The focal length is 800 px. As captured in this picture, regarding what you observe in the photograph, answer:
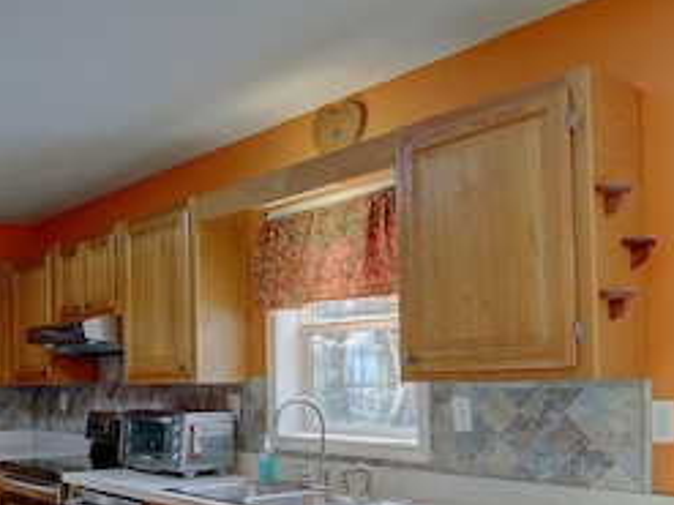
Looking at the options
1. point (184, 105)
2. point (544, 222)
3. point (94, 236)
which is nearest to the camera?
point (544, 222)

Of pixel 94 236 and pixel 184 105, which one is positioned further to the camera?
pixel 94 236

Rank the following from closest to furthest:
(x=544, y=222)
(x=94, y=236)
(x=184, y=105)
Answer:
(x=544, y=222), (x=184, y=105), (x=94, y=236)

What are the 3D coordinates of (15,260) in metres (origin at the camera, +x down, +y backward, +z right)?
(0.03, -5.10, -2.14)

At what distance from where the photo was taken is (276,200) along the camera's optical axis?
3.28 meters

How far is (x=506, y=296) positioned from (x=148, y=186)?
252 cm

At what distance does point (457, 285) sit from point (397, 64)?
3.14 ft

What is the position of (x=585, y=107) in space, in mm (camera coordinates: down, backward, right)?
(-357, -2437, 610)

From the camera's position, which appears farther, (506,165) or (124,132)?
(124,132)

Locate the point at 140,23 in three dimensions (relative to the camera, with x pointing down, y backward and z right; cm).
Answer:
(-72, -260, -63)

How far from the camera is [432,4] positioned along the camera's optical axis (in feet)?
8.88

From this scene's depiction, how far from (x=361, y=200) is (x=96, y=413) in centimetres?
209

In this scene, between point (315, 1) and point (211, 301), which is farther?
point (211, 301)

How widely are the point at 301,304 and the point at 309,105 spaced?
816 millimetres

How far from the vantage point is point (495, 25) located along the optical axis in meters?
2.92

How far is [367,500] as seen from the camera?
3.04 metres

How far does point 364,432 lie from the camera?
337 cm

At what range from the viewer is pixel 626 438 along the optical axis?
256 centimetres

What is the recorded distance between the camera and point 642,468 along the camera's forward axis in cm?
251

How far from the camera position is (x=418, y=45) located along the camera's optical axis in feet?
9.87

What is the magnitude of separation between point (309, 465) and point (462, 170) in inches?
56.4

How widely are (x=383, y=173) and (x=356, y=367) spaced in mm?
818

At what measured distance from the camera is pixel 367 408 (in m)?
3.40
